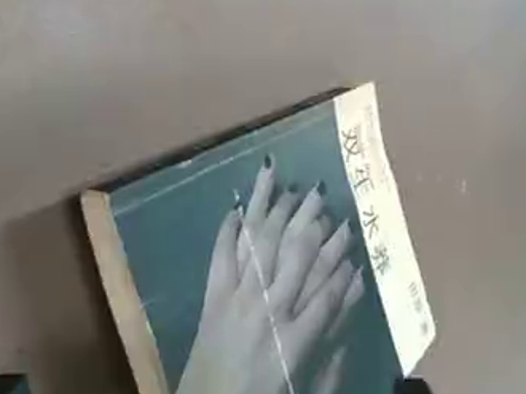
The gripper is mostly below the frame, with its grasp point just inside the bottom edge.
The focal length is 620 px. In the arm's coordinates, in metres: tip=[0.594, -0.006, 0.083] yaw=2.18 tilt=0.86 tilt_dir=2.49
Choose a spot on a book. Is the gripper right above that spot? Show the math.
Book: at (262, 305)
Going straight down, the gripper lands at: (45, 349)
Gap right in the picture ≈ 0.082 m
Gap up in the picture ≈ 0.011 m
Picture right, in the arm's axes = (cos(yaw), sin(yaw)) = (cos(2.18), sin(2.18)) = (-0.572, 0.820)
Picture up, in the arm's axes = (-sin(yaw), cos(yaw)) = (-0.820, -0.572)
Move = gap right * picture right + gap up * picture up = 0.082 * (-0.572, 0.820) + 0.011 * (-0.820, -0.572) = (-0.056, 0.061) m
Goal = tip + move = (0.594, -0.006) + (-0.056, 0.061) = (0.538, 0.055) m
Length of the move = sqrt((-0.056)^2 + 0.061^2) = 0.083 m
Lined up (within 0.02 m)? 0.083 >= 0.02, so no
